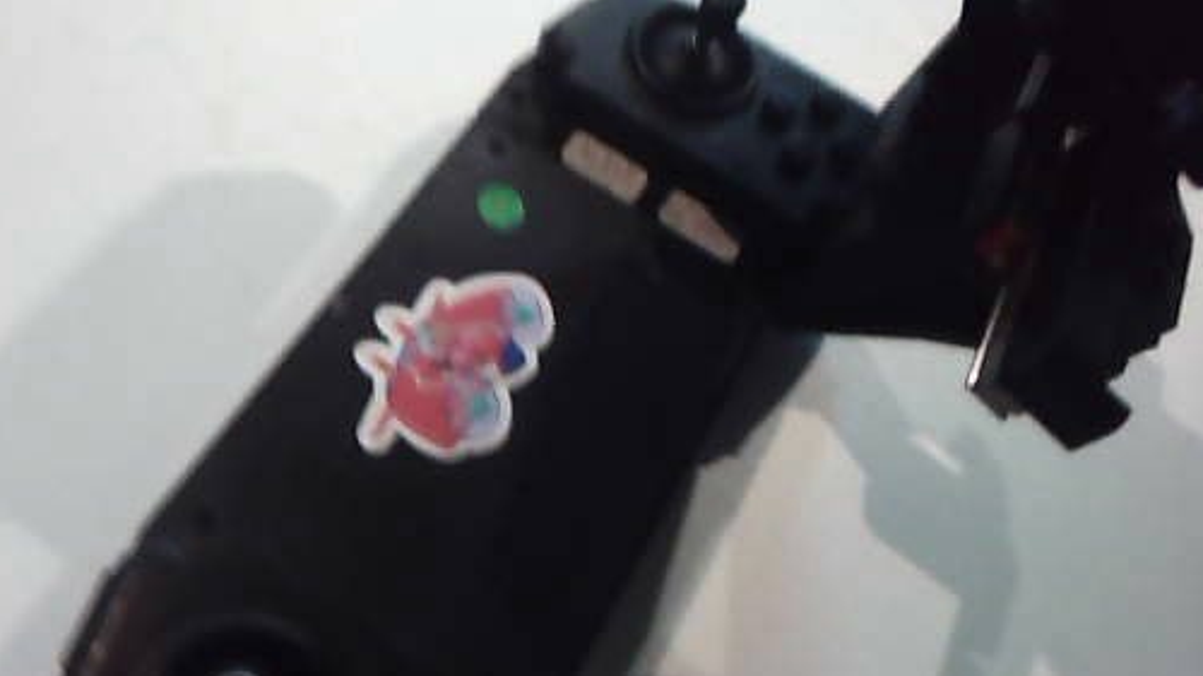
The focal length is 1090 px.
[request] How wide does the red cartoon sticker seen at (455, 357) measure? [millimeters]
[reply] about 35 mm
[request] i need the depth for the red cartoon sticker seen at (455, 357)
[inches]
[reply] about 8.4 in
